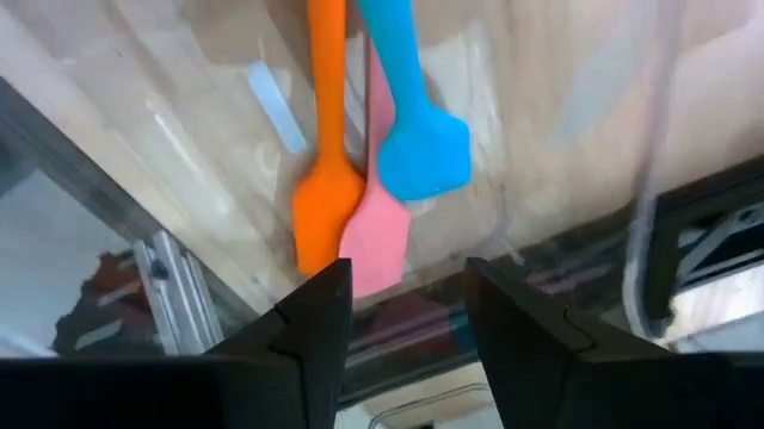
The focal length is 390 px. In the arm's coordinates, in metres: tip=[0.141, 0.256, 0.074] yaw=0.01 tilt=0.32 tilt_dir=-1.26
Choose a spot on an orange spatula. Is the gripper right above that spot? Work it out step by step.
Orange spatula: pixel (322, 179)
Going straight down, the gripper lands at: (389, 156)
Error right in the picture ≈ -0.028 m
Error up in the picture ≈ -0.013 m
Picture right, in the arm's axes = (cos(yaw), sin(yaw)) = (cos(0.01), sin(0.01)) = (1.000, 0.010)
Picture up, in the arm's axes = (-sin(yaw), cos(yaw)) = (-0.010, 1.000)
Move = error right × picture right + error up × picture up = -0.028 × (1.000, 0.010) + (-0.013) × (-0.010, 1.000) = (-0.028, -0.013) m
New position = tip + move = (0.141, 0.256) + (-0.028, -0.013) = (0.113, 0.243) m
Length of the move = √((-0.028)² + (-0.013)²) = 0.031 m
Lined up (within 0.02 m)? 0.031 ≥ 0.02, so no
